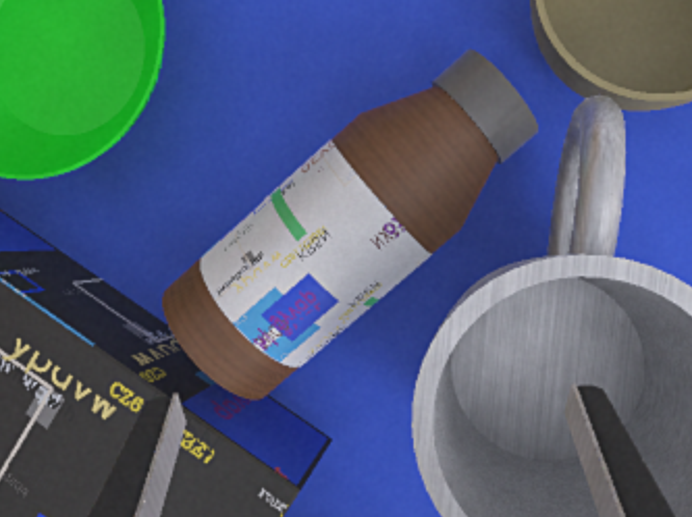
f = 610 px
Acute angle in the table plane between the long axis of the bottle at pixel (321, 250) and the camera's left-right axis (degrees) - 41°
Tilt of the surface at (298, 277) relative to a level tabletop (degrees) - 11°
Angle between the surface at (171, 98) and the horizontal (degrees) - 0°
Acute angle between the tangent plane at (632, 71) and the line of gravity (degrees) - 90°
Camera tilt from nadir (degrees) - 11°
